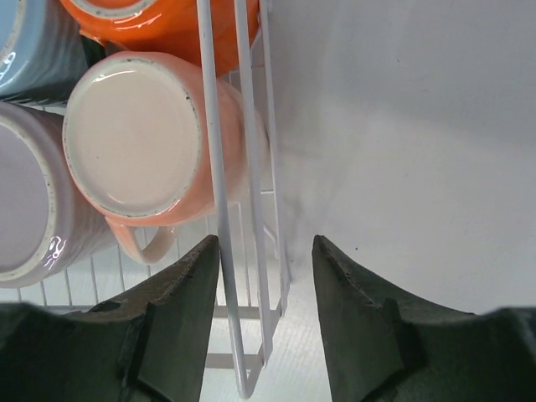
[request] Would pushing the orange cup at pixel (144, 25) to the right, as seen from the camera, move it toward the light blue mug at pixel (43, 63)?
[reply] No.
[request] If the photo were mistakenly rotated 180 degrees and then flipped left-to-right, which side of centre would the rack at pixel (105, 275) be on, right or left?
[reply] Left.
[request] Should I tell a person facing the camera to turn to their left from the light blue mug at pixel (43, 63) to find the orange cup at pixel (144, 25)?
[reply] Yes.
